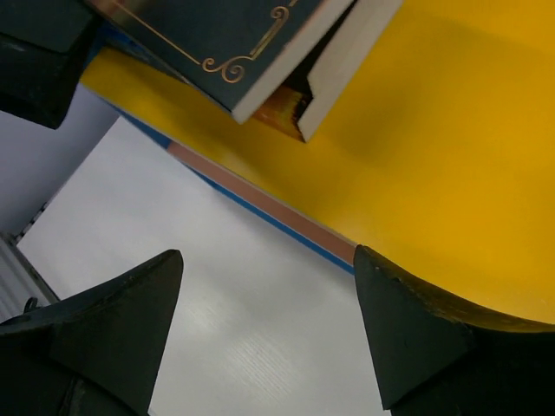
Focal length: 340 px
[request] What depth does the camera see point 392,16 at? No need to be exact. Write numbers in words.
[reply] two hundred sixteen millimetres
[request] Let me know the depth of point 408,32. No need to be exact. Write numbers in words.
[reply] two hundred thirteen millimetres
[request] Check which of point 533,101 and point 311,31 is farther from the camera.
[reply] point 533,101
[request] If you measured straight from point 533,101 to point 311,31 with a ruler, what would you get? No need to be exact. Write numbers in words.
[reply] one hundred twenty-nine millimetres
[request] For this image, is the camera closer to point 431,104 or not, when compared with point 96,319? (yes/no)
[reply] no
